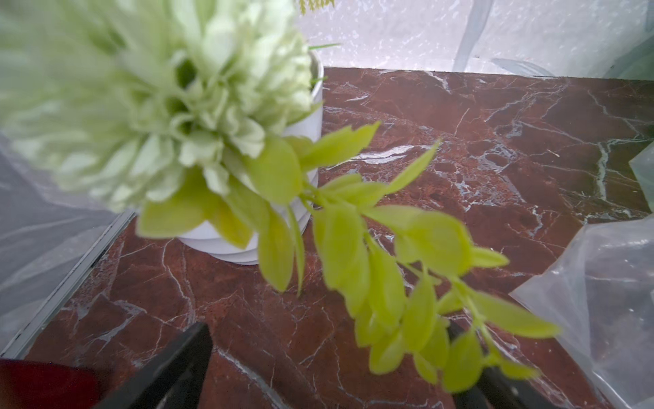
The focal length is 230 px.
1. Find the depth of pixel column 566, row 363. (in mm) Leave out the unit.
135
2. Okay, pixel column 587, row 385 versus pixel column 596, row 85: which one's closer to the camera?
pixel column 587, row 385
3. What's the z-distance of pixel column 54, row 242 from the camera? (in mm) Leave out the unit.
205
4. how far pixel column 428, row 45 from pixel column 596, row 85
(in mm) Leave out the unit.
221
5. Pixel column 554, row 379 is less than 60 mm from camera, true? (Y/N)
N
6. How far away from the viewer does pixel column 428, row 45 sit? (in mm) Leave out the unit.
353
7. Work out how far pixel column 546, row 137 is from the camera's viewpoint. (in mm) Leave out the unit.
249
